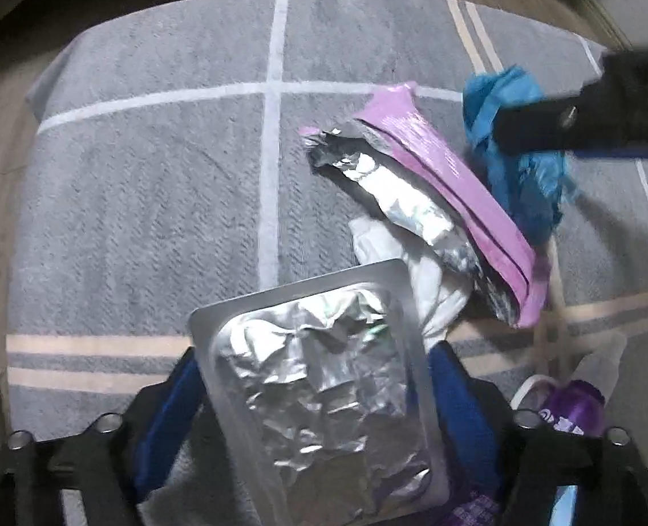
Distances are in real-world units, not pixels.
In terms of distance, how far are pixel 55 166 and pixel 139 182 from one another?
0.056m

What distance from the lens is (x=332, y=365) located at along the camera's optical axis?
9.4cm

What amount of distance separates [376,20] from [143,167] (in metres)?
0.155

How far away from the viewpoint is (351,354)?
95 millimetres

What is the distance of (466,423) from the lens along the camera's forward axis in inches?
3.17

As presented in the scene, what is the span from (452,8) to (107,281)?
0.850 ft

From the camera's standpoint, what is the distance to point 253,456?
0.294 ft

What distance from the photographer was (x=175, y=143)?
0.140m

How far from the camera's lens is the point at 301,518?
89 millimetres

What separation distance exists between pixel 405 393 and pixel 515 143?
9.3 centimetres

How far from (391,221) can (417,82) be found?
84 mm

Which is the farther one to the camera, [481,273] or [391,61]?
[391,61]

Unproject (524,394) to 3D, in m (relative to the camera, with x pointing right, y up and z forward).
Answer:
(0.079, -0.052, 0.115)

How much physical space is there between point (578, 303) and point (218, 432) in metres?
0.168

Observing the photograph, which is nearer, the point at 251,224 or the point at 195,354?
the point at 195,354

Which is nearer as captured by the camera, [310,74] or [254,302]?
[254,302]

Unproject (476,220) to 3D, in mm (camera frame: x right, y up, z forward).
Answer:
(53, 15, 113)

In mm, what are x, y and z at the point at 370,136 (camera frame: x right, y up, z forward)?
(18, 48, 126)

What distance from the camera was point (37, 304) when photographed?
4.53 inches

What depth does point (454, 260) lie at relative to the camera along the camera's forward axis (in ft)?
0.388

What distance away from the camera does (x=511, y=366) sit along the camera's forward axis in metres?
0.127

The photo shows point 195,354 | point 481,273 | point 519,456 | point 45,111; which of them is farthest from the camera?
point 45,111

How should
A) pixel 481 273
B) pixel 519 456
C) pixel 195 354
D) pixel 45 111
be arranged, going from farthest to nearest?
pixel 45 111 → pixel 481 273 → pixel 195 354 → pixel 519 456
